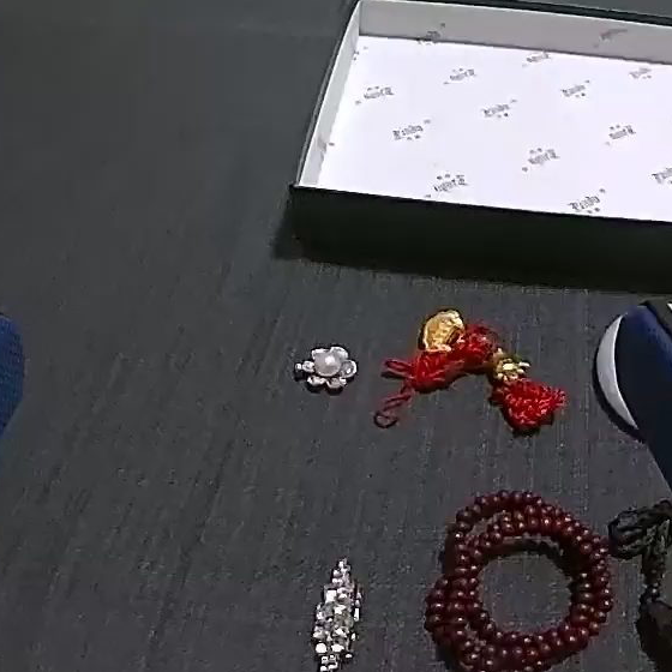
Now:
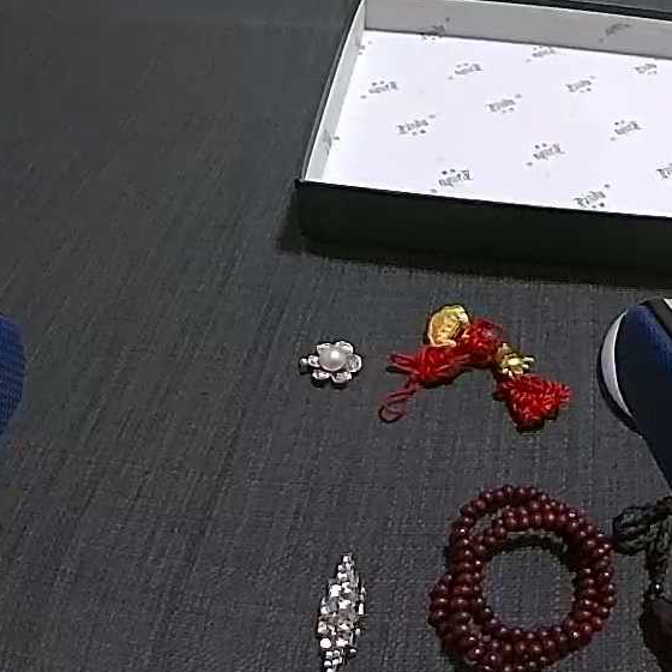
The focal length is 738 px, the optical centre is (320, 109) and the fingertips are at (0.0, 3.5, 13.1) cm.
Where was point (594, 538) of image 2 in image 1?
[590, 542]
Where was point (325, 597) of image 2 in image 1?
[321, 602]
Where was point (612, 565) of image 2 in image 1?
[609, 570]
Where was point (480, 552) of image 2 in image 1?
[476, 557]
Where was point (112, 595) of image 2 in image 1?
[107, 602]
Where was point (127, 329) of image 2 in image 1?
[123, 335]
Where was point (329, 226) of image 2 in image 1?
[324, 232]
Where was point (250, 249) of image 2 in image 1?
[245, 255]
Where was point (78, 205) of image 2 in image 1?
[71, 217]
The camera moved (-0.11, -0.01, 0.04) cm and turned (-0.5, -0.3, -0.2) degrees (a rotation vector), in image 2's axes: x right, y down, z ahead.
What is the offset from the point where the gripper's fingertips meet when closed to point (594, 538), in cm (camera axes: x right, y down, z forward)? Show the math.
Same point in image 1: (590, 542)
Lens distortion: too large to triangulate
Estimated depth ≈ 20.7 cm
Right of the camera ≈ 9.3 cm
Down from the camera ≈ 14.6 cm
From the fingertips = (right, down, depth) - fingertips = (9.3, 14.6, 20.7) - (0.0, 3.5, 13.1) = (9.3, 11.1, 7.6) cm
Between the fingers? no
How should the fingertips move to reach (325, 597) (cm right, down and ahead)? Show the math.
Same point in image 1: (321, 602)
Lens distortion: too large to triangulate
Estimated depth ≈ 20.5 cm
Right of the camera ≈ 0.2 cm
Down from the camera ≈ 16.1 cm
From the fingertips = (right, down, depth) - fingertips = (0.2, 16.1, 20.5) - (0.0, 3.5, 13.1) = (0.2, 12.6, 7.4) cm
Between the fingers? no
